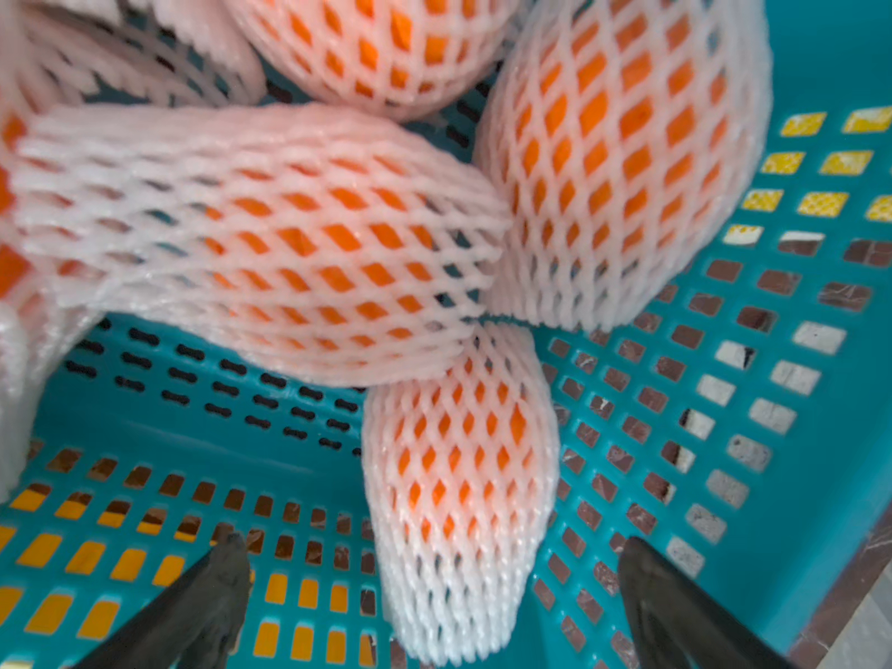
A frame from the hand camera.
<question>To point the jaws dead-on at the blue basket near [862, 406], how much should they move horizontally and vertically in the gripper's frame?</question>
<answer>Right: 10.3 centimeters and up: 3.4 centimeters.</answer>
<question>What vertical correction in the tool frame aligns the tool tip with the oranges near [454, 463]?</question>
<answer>Up: 0.8 centimeters.</answer>
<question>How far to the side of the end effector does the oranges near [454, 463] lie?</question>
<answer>Right: 0.6 centimeters.</answer>
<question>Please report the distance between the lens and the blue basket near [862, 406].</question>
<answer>About 9.0 centimeters.</answer>
